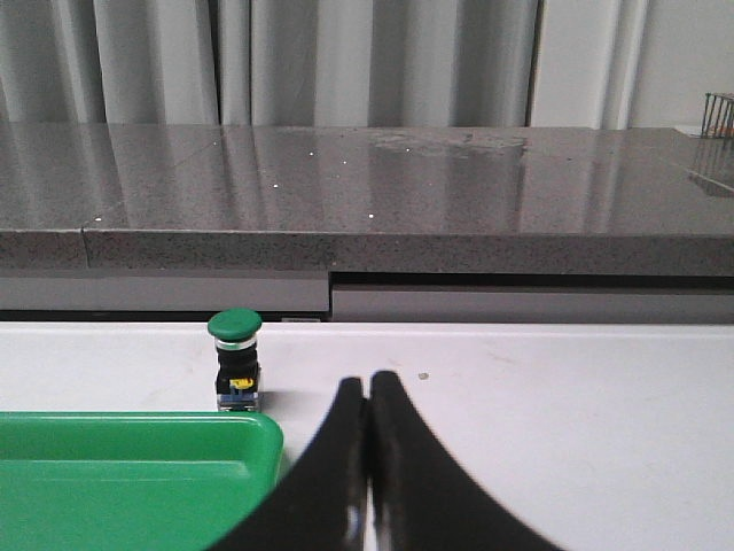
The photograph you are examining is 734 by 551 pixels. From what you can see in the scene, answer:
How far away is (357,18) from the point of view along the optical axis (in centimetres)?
104.0

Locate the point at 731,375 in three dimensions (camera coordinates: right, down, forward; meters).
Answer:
(0.315, 0.097, 0.488)

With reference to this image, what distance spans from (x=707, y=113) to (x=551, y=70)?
0.949 ft

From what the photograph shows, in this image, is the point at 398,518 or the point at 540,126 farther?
the point at 540,126

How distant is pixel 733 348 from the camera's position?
0.528 metres

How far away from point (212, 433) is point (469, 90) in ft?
2.940

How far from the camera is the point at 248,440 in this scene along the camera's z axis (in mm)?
383

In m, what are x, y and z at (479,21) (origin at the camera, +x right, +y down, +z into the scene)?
(0.215, -0.443, 1.047)

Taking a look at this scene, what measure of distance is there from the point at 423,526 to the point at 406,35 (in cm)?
111.5

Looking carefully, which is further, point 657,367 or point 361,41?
point 361,41

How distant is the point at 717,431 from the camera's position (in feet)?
1.382

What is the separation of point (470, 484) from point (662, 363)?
50.0 cm

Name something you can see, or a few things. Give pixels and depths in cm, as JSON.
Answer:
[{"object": "green button", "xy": [237, 358], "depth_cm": 40.4}]

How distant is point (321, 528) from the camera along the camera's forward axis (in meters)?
0.065

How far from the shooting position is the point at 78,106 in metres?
1.101

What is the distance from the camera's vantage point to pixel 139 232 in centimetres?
52.1

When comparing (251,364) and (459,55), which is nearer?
(251,364)

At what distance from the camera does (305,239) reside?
0.523m
